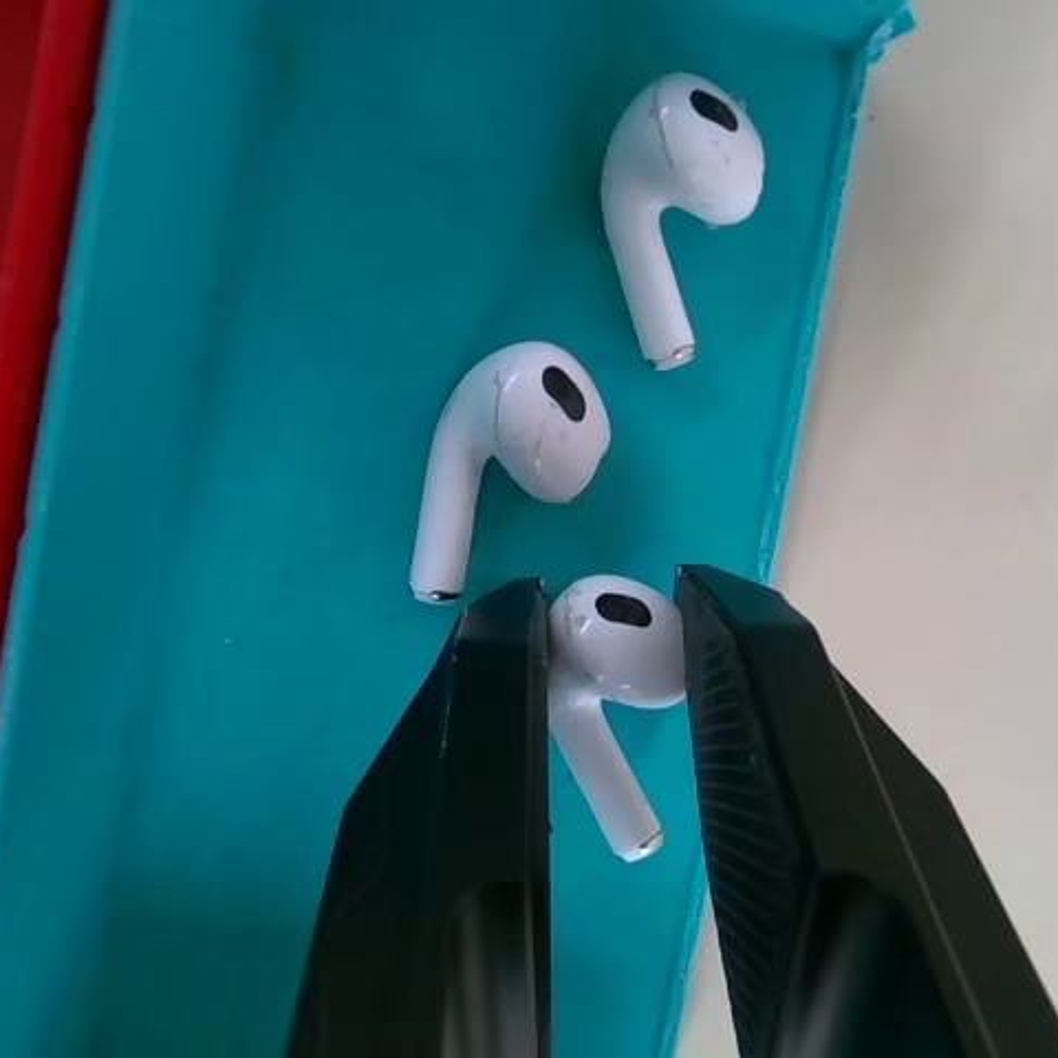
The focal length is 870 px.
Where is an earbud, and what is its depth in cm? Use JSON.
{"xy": [613, 629], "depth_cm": 9.5}
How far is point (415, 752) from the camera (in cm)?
6.9
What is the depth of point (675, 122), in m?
0.100
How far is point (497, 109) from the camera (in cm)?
11.3
